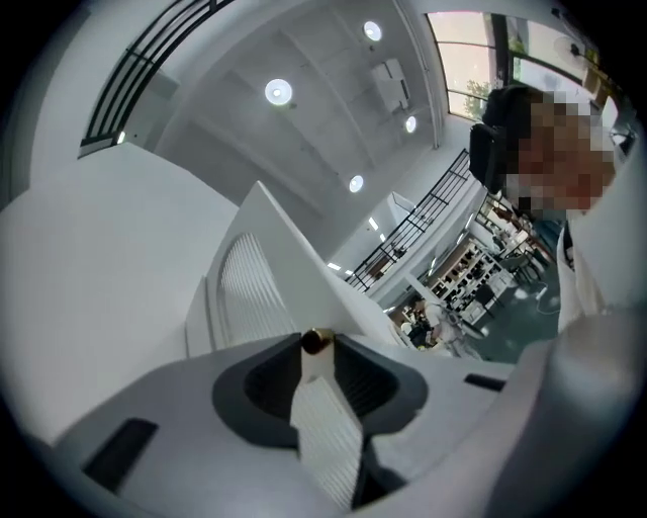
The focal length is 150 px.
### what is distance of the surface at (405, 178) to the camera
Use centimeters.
Depth: 538.0 cm.

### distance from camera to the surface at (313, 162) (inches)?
The surface at (313, 162) sits about 169.9 in away.

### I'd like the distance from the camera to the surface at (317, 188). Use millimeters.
It's roughly 4966 mm from the lens.

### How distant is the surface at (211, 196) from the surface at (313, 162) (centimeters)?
Just about 391.4 cm.

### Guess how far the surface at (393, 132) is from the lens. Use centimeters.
It's about 425.5 cm away.

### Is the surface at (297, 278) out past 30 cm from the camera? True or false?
False

